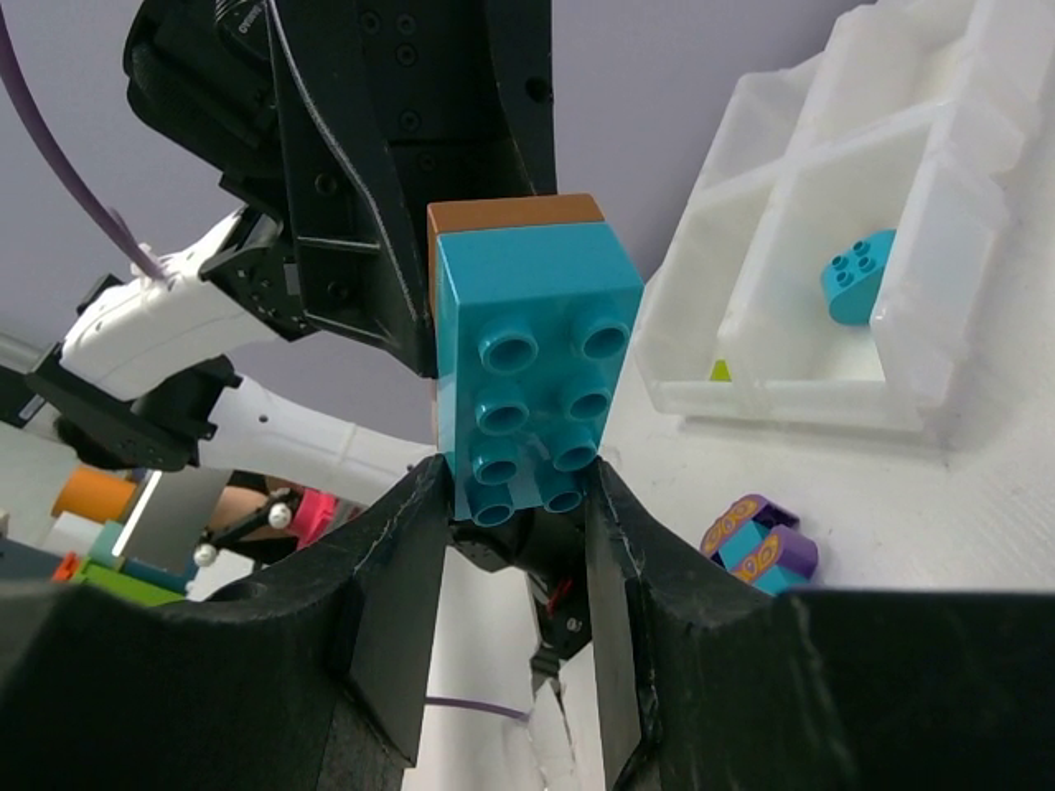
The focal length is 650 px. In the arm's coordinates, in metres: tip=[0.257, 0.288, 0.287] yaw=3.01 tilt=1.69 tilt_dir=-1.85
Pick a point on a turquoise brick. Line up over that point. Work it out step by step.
Turquoise brick: pixel (536, 304)
Going straight down, the gripper lands: right of the picture
Offset right in the picture ~ 0.047 m (measured parallel to the ground, though from here the point appears left of the landing spot)
Offset up in the picture ~ -0.017 m
Picture right, in the arm's axes = (cos(yaw), sin(yaw)) = (cos(3.01), sin(3.01)) = (-0.991, 0.131)
Picture up, in the arm's axes = (-sin(yaw), cos(yaw)) = (-0.131, -0.991)
Move = offset right * picture right + offset up * picture up = 0.047 * (-0.991, 0.131) + (-0.017) * (-0.131, -0.991) = (-0.044, 0.023) m
Target = tip + move = (0.257, 0.288) + (-0.044, 0.023) = (0.213, 0.311) m
Distance to move = sqrt((-0.044)**2 + 0.023**2) = 0.050 m
Lined up before moving (within 0.02 m)? 0.050 >= 0.02, so no
